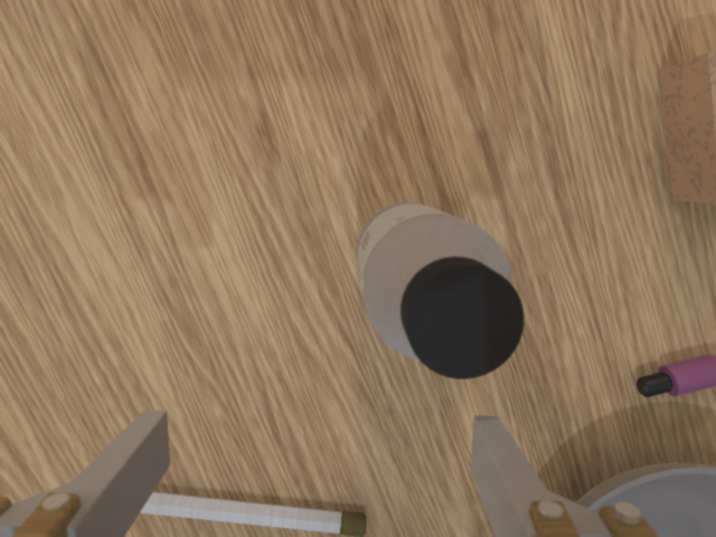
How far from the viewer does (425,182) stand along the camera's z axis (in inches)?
9.19

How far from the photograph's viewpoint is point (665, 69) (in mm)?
223

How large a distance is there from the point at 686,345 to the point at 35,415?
32.3 centimetres

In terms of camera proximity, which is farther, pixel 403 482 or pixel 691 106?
pixel 403 482

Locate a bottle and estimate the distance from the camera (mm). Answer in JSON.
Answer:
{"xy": [439, 290], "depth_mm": 126}

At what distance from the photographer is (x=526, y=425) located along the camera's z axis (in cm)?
25.8

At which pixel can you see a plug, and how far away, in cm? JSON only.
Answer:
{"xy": [680, 377], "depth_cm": 24.1}

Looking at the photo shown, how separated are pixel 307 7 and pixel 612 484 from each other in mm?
251

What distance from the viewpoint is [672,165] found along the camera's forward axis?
23.2 centimetres

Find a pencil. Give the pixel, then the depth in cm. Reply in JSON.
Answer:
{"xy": [256, 514], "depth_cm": 25.1}

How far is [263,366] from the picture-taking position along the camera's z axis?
24.7 centimetres

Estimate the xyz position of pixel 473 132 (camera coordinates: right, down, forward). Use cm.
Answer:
(5.2, -6.2, 23.0)

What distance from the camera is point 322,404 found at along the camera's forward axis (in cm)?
25.2

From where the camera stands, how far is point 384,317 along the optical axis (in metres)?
0.153

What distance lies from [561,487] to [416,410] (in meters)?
0.089

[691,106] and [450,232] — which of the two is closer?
[450,232]

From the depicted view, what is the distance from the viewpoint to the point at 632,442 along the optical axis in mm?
262

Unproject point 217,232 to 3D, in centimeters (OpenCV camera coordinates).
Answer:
(-6.5, -1.7, 23.4)

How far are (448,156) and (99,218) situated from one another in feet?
0.530

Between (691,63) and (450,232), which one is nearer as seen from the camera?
(450,232)
